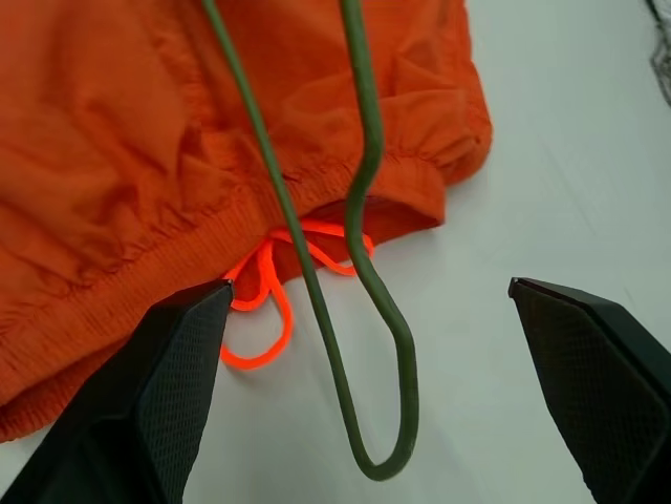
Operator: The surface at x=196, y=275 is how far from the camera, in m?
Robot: Approximately 0.155m.
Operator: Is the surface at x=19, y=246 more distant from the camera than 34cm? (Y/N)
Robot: N.
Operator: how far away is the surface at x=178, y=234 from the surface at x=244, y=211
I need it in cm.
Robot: Approximately 2.6cm.
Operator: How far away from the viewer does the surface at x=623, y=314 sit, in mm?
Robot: Approximately 72mm.
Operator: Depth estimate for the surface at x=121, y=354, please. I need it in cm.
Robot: Approximately 6.6cm.
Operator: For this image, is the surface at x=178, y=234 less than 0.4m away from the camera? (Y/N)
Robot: Y.
